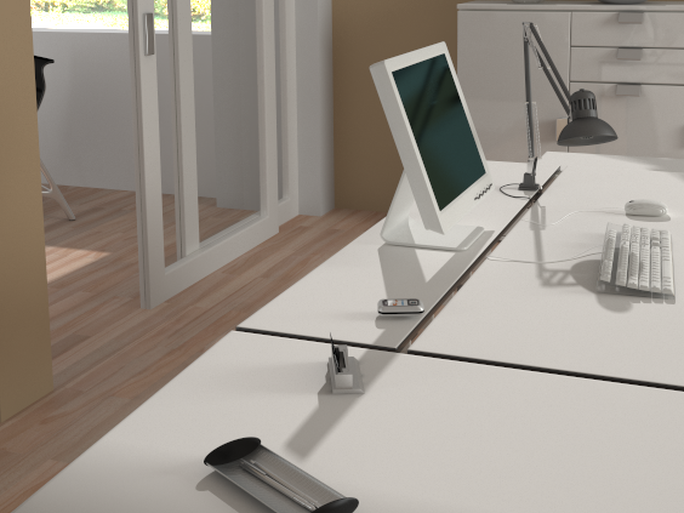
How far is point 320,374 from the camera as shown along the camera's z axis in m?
1.72

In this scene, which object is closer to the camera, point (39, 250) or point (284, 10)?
point (39, 250)

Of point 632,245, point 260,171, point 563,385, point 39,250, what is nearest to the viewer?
point 563,385

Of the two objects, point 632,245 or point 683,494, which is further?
point 632,245

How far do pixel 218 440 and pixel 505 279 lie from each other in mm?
865

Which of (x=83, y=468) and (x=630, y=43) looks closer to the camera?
(x=83, y=468)

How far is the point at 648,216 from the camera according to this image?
104 inches

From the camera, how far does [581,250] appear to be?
237cm

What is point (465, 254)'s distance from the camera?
2.35 meters

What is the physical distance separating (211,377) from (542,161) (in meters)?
1.95

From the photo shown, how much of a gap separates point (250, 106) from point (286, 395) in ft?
10.8

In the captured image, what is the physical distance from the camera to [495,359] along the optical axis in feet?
5.82

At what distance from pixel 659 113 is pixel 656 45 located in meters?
0.29

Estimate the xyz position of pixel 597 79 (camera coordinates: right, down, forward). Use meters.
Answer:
(1.11, -0.77, 4.62)

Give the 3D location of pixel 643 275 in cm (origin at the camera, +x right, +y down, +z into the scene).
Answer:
(59, 4, 212)

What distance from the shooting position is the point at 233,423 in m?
1.55

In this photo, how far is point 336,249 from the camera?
16.1 ft

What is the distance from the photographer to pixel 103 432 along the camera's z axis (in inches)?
123

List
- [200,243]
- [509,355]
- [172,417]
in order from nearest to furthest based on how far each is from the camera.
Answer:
1. [172,417]
2. [509,355]
3. [200,243]

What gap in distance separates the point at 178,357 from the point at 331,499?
239 centimetres

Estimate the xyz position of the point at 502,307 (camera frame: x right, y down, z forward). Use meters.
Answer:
(0.30, 0.09, 2.02)

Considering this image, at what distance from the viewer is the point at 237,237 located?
4.76 meters

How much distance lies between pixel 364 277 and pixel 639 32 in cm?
278
